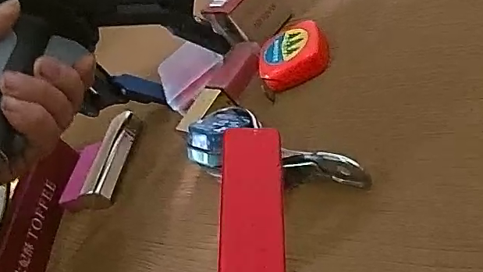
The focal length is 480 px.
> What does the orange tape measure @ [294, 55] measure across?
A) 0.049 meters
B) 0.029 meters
A
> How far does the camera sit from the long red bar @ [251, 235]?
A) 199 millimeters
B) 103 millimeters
B
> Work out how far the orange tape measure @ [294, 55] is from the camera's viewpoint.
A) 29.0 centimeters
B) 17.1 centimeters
A
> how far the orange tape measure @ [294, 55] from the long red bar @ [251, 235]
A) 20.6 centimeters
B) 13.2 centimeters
A
